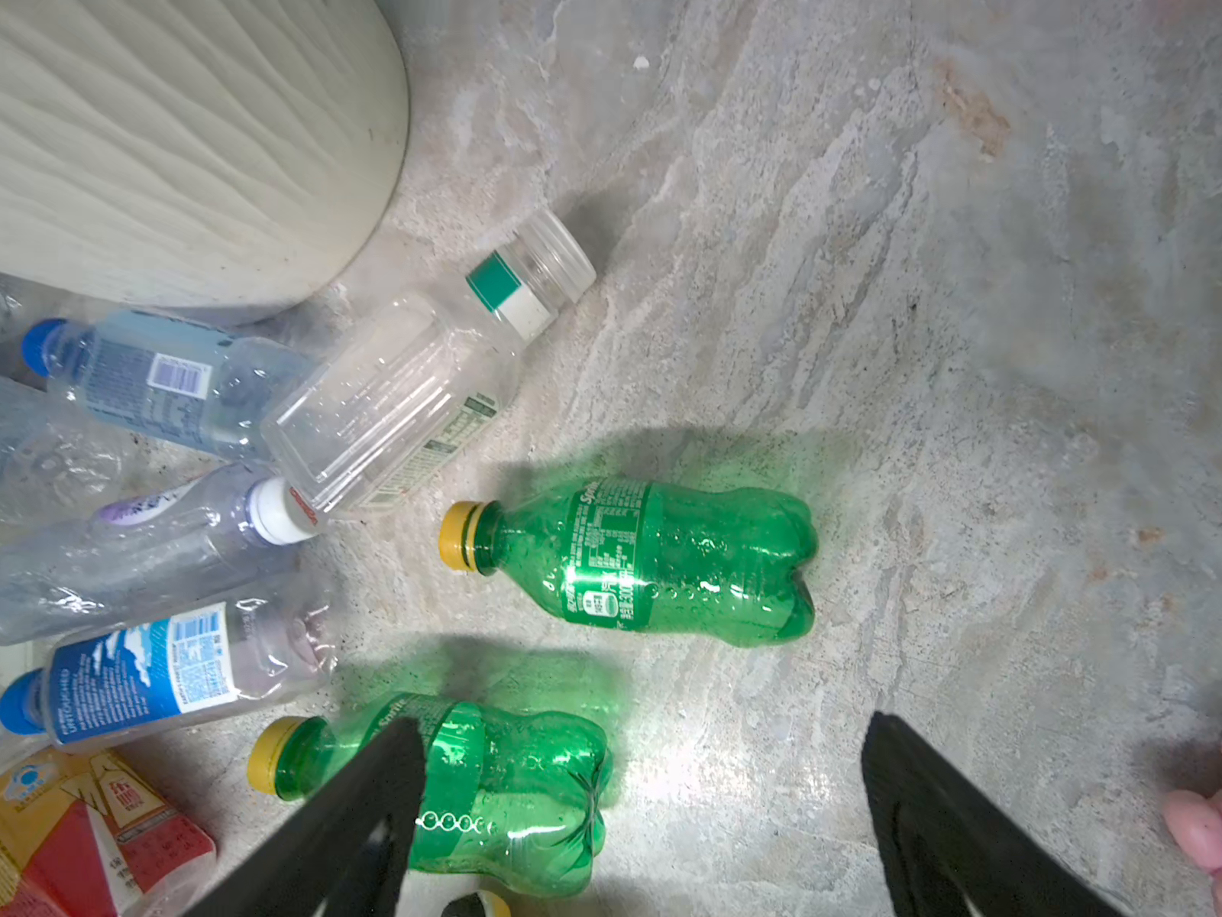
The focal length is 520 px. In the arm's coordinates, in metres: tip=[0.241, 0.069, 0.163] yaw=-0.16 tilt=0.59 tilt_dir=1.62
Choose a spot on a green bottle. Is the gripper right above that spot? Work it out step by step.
Green bottle: pixel (628, 555)
Going straight down, the gripper lands at: (673, 621)
Gap right in the image ≈ -0.016 m
Gap up in the image ≈ 0.025 m
Image right, in the arm's axes = (cos(yaw), sin(yaw)) = (cos(-0.16), sin(-0.16)) = (0.987, -0.159)
Image up, in the arm's axes = (-sin(yaw), cos(yaw)) = (0.159, 0.987)
Move = gap right * image right + gap up * image up = -0.016 * (0.987, -0.159) + 0.025 * (0.159, 0.987) = (-0.012, 0.027) m
Goal = tip + move = (0.241, 0.069) + (-0.012, 0.027) = (0.229, 0.096) m
Distance to move = sqrt((-0.012)^2 + 0.027^2) = 0.030 m
Lined up (within 0.02 m)? 0.030 >= 0.02, so no
